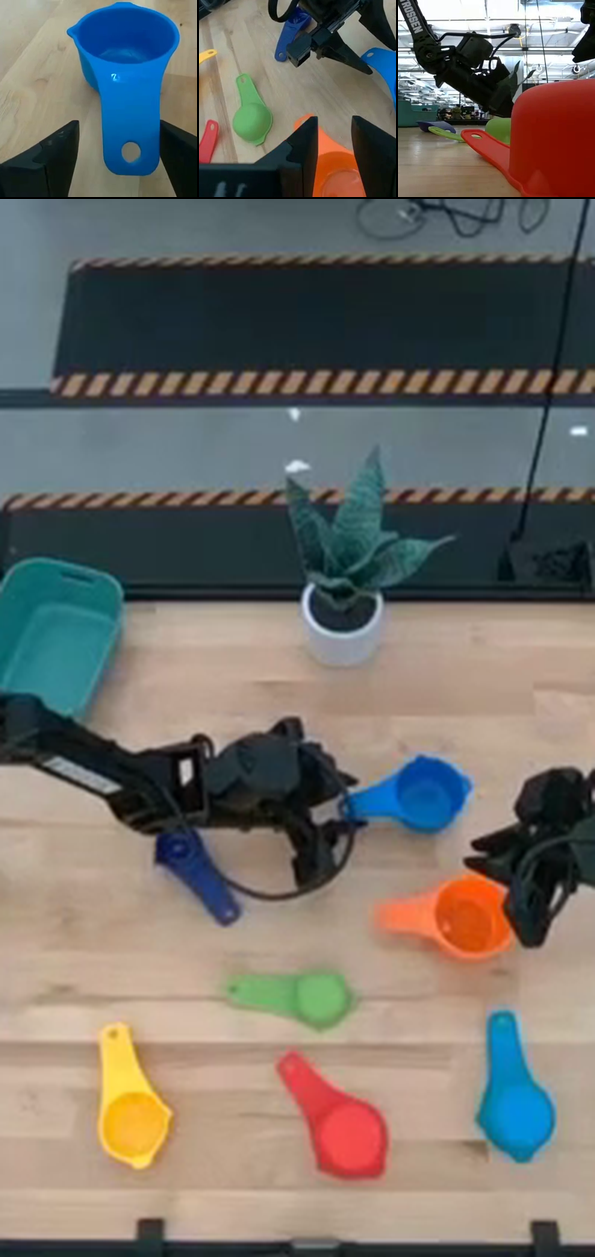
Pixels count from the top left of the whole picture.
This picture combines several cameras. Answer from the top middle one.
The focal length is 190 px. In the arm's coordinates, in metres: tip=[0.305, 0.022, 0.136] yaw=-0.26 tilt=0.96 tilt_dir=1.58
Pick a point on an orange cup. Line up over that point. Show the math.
Orange cup: pixel (328, 167)
Going straight down, the gripper lands at: (368, 166)
Offset right in the picture: about -0.043 m
Offset up in the picture: about -0.001 m
Picture right, in the arm's axes = (cos(yaw), sin(yaw)) = (cos(-0.26), sin(-0.26)) = (0.966, -0.257)
Picture up, in the arm's axes = (-sin(yaw), cos(yaw)) = (0.257, 0.966)
Move = offset right * picture right + offset up * picture up = -0.043 * (0.966, -0.257) + (-0.001) * (0.257, 0.966) = (-0.042, 0.010) m
Target = tip + move = (0.305, 0.022) + (-0.042, 0.010) = (0.263, 0.032) m
Distance to move = sqrt((-0.042)^2 + 0.010^2) = 0.043 m
Lined up already (within 0.02 m)? 0.043 >= 0.02, so no
